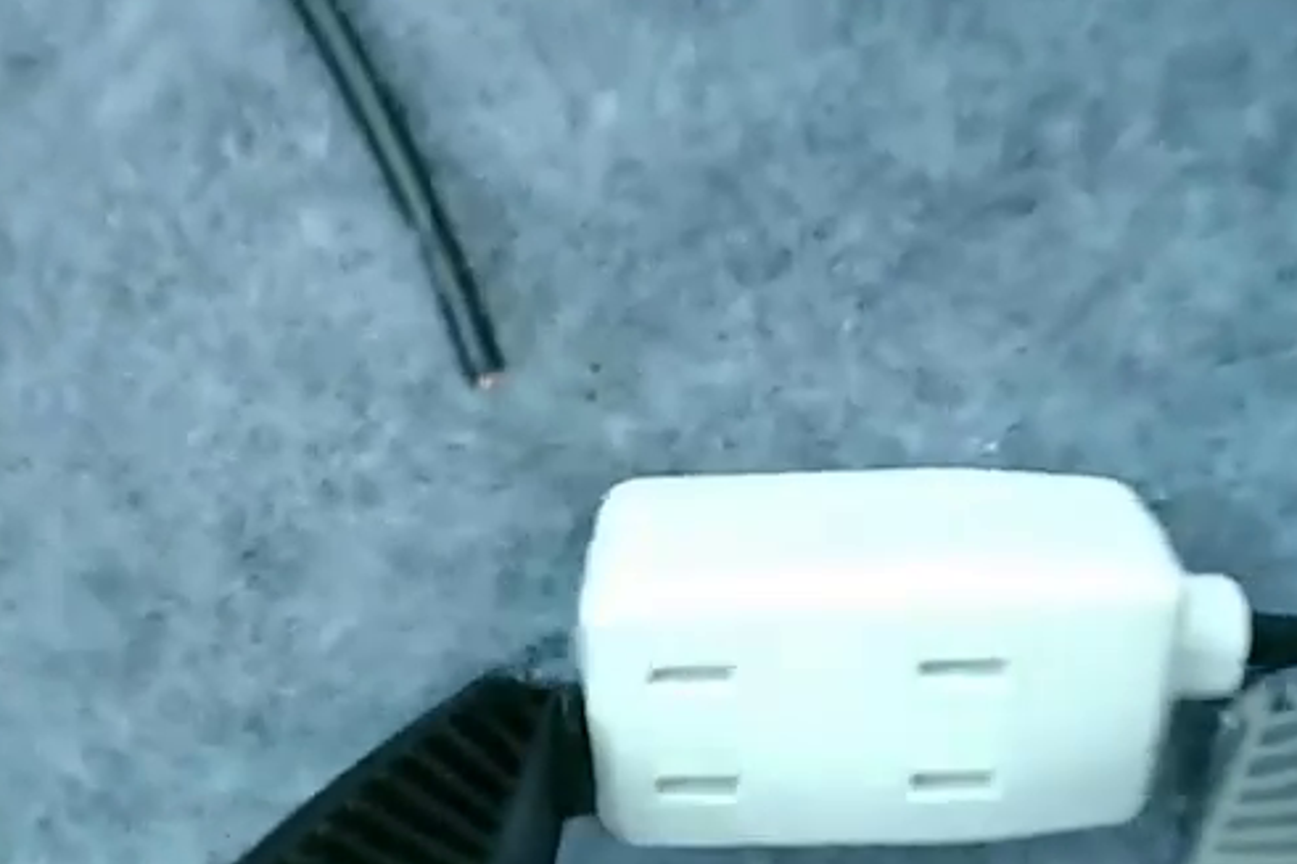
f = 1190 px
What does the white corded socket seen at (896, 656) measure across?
3.4 cm.
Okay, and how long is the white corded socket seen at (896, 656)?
5.9 cm.
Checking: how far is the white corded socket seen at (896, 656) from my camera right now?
10.2 cm.
